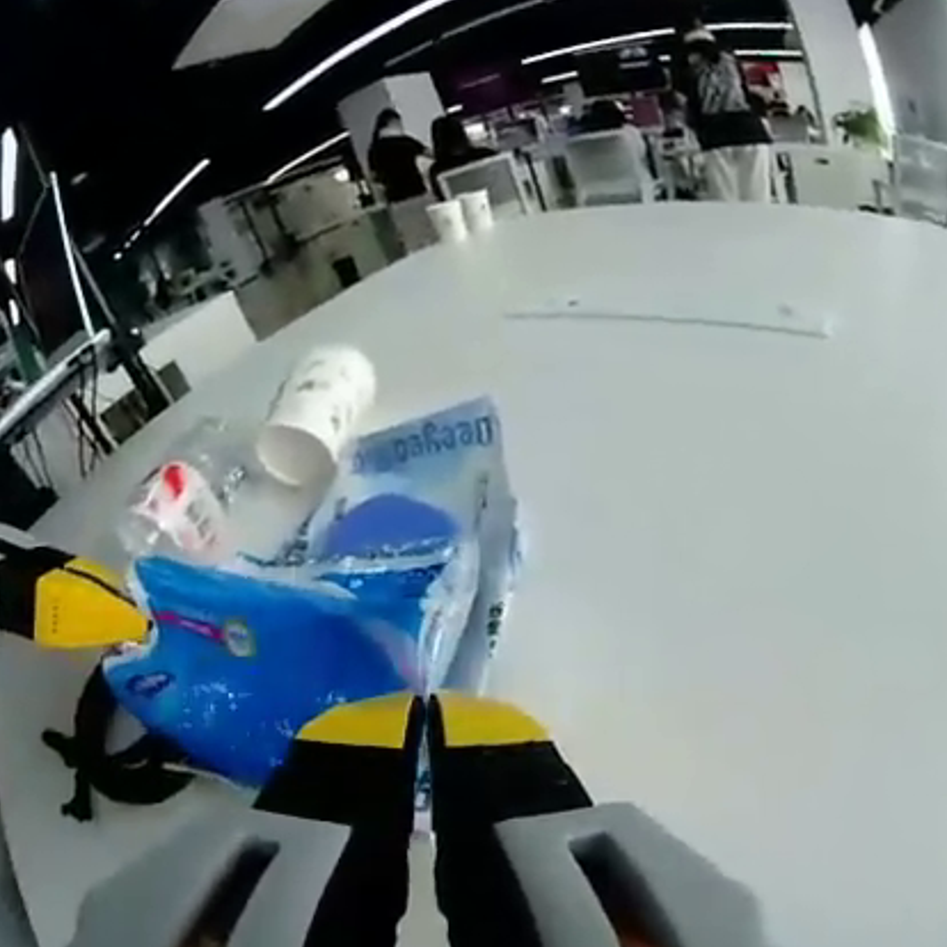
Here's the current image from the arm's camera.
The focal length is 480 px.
If this photo were rotated 90 degrees clockwise, would the white paper cup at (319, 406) end up nearer the bottom or top? -> Top
Pulling the white paper cup toward the side edge of the photo it's farthest from: left or right? -> Right
